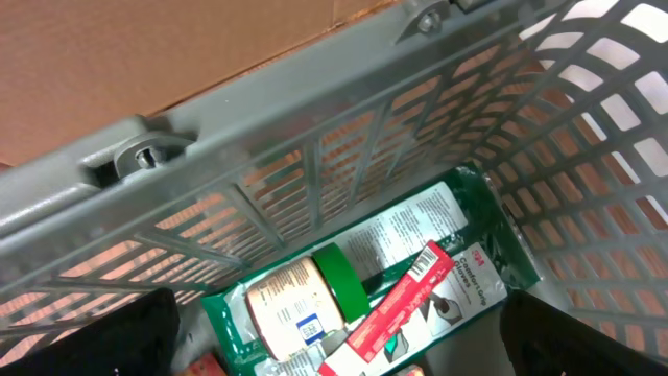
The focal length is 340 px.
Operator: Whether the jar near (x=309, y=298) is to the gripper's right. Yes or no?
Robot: No.
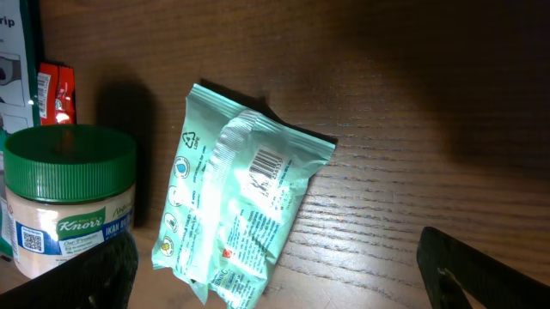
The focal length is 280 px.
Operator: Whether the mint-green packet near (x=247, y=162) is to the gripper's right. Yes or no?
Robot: No.
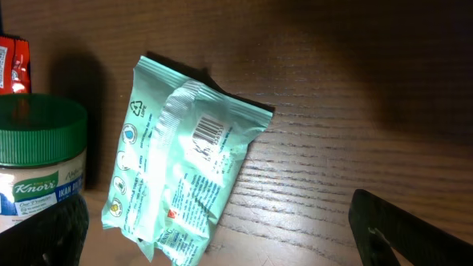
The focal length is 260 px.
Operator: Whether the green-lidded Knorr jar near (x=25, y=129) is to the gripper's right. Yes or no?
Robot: No.
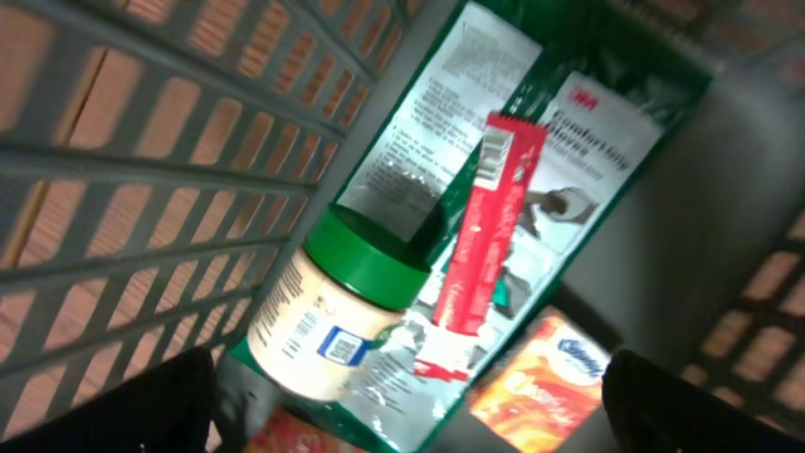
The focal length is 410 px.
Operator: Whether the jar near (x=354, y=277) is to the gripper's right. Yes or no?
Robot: No.
